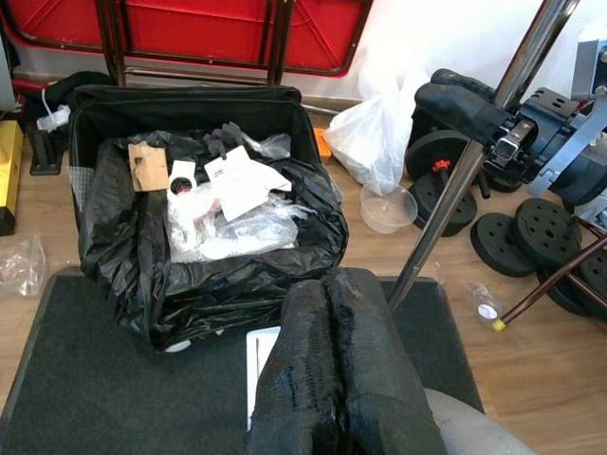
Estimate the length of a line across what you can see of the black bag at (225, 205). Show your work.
Real size ≈ 46.9 cm
Opposite edges: (78, 223), (332, 192)
Size in the image = √((332 − 78)² + (223 − 192)²) = 256 px
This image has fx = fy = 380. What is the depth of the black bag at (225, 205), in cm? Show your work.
Distance from the camera = focal length × real size / size in the image = 380 × 46.9 / 256 = 69.6 cm
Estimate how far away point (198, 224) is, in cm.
74.9
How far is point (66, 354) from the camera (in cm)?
71.5
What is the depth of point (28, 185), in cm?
91.0
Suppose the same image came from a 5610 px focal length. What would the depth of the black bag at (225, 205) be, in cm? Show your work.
Distance from the camera = focal length × real size / size in the image = 5610 × 46.9 / 256 = 1027.8 cm
